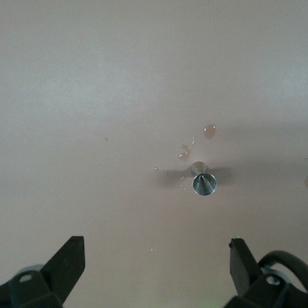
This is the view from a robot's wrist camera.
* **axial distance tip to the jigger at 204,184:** 34.4 cm
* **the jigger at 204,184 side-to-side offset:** 7.3 cm right
